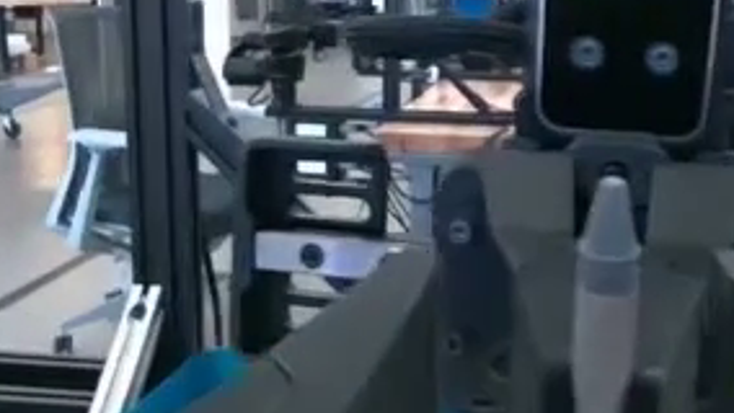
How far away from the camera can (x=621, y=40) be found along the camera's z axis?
195 mm

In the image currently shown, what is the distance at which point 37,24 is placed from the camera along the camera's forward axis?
5211 mm

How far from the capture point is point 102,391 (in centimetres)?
54.4

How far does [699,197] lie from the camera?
16.4cm

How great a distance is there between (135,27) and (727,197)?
17.64 inches

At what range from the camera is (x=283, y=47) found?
1.847m

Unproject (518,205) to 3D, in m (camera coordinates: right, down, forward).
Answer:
(0.031, 0.000, 0.170)

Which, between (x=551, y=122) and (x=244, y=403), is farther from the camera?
(x=551, y=122)

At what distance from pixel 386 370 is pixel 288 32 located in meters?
1.871

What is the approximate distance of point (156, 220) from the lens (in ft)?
1.869

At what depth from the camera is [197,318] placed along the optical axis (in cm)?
58.2

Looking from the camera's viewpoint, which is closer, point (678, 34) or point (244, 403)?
point (244, 403)

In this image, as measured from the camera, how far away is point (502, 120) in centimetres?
187.7

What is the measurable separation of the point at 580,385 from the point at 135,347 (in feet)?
1.585

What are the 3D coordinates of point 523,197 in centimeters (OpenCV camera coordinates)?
(3.3, -0.2, 17.1)

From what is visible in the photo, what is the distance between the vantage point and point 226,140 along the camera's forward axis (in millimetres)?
553

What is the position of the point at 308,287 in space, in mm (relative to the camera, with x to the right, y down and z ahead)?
(-13, 20, 217)

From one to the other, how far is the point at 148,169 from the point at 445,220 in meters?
0.409

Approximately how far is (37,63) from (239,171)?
17.731ft

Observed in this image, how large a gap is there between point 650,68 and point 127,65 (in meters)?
0.417
